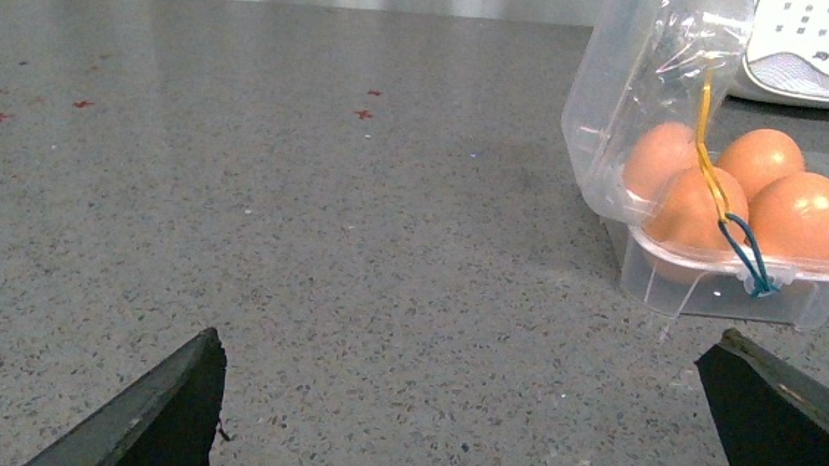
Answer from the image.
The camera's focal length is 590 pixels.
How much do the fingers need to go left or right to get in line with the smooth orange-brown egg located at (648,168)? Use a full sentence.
The arm's lateral step to align the jaws with the smooth orange-brown egg located at (648,168) is 8.6 centimeters to the right.

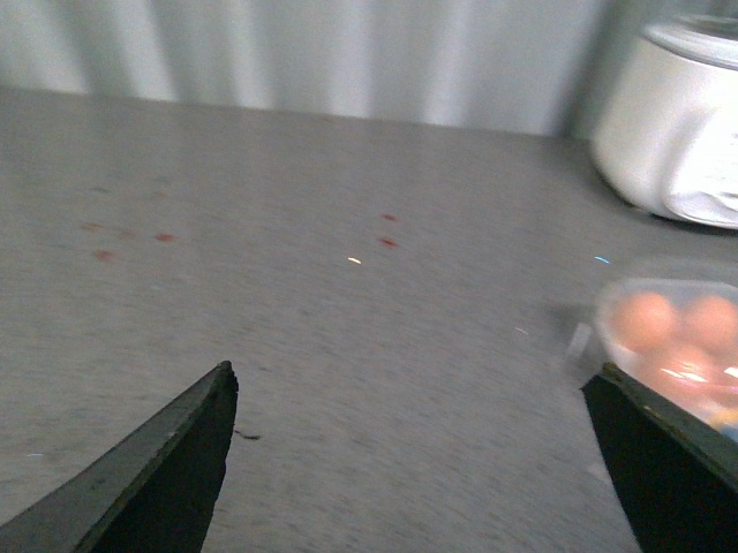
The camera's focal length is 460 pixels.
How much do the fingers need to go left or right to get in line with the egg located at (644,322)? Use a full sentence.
The arm's lateral step to align the jaws with the egg located at (644,322) is 16.8 centimeters to the right.

